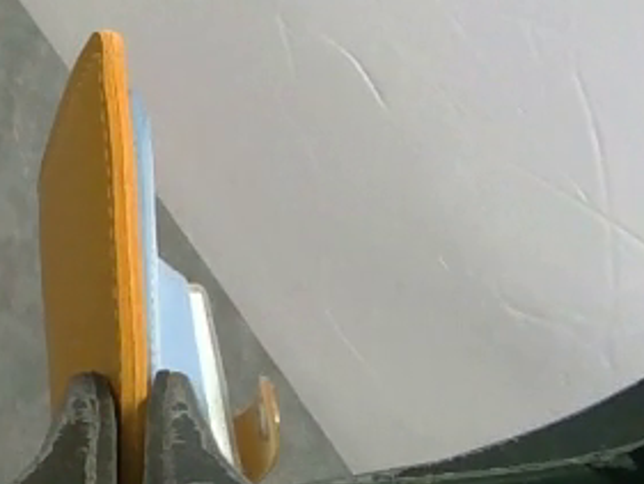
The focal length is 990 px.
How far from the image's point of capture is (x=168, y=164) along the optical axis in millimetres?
763

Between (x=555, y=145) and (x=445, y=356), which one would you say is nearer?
(x=555, y=145)

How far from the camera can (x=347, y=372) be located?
2.482 ft

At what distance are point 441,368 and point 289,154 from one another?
189 millimetres

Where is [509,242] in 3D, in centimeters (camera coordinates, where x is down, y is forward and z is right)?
(0.1, 70.5, 12.3)

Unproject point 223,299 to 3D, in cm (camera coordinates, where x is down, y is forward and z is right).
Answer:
(4.2, 72.0, -7.4)

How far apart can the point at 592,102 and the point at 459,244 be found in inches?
4.94

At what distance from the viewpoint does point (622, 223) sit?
683mm

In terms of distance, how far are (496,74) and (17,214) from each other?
32.8 centimetres

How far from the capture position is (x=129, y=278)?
13.2 cm

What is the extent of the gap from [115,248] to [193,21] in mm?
628

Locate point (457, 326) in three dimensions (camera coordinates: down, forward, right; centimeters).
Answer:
(6.1, 72.7, 9.2)

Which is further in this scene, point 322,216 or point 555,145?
point 322,216

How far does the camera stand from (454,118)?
2.292ft

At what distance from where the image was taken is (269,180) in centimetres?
74.3

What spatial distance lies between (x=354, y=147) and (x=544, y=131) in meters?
0.127

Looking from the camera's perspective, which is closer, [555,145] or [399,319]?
[555,145]

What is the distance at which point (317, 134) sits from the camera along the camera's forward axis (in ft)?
2.383

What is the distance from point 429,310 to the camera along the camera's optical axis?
73.0 cm

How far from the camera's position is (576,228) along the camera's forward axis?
69.2 centimetres

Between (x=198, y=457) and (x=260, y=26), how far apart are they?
25.30 inches
